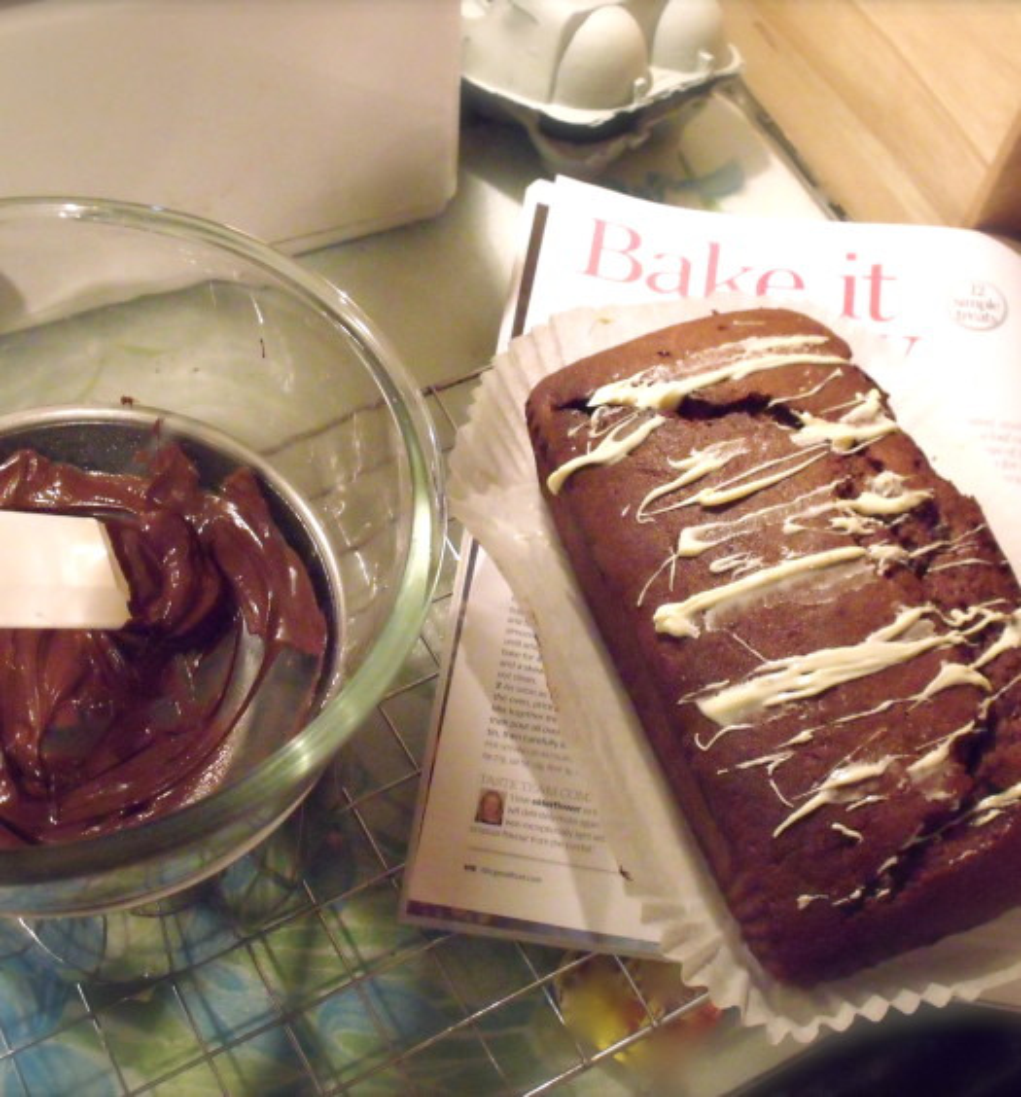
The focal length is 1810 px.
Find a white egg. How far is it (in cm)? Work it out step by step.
Location: (603, 63)
Opposite edges: (574, 106), (633, 16)
Size in pixels = √((633 - 574)² + (106 - 16)²) = 108 px
True size ≈ 5.0 cm
Distance = focal length · true size / size in pixels = 1810 · 5.0 / 108 = 83.8 cm
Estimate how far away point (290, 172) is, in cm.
81.3
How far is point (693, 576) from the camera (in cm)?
68.1
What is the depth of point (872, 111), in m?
0.918
